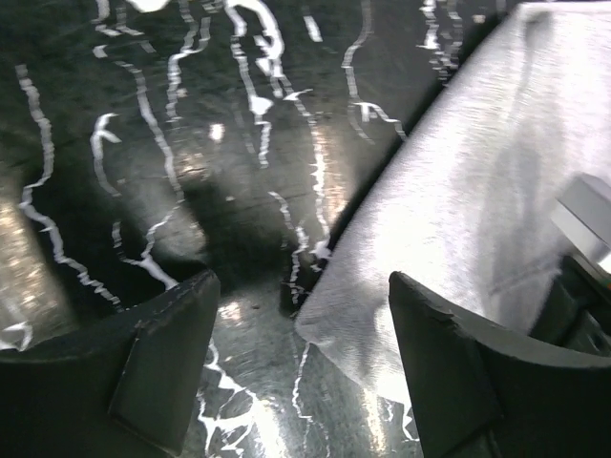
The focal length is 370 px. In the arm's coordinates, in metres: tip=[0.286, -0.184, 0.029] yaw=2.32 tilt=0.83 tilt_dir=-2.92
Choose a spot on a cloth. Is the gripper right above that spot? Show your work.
Cloth: pixel (454, 215)
Going straight down, the gripper lands at: (280, 268)
Gap right in the picture ~ 0.096 m
Gap up in the picture ~ 0.021 m
Picture right, in the arm's axes = (cos(yaw), sin(yaw)) = (cos(2.32), sin(2.32)) = (-0.681, 0.732)
Picture up, in the arm's axes = (-sin(yaw), cos(yaw)) = (-0.732, -0.681)
Move = gap right * picture right + gap up * picture up = 0.096 * (-0.681, 0.732) + 0.021 * (-0.732, -0.681) = (-0.081, 0.056) m
New position = tip + move = (0.286, -0.184) + (-0.081, 0.056) = (0.205, -0.128) m
Length of the move = sqrt((-0.081)**2 + 0.056**2) = 0.098 m
Lined up (within 0.02 m)? 0.098 >= 0.02, so no
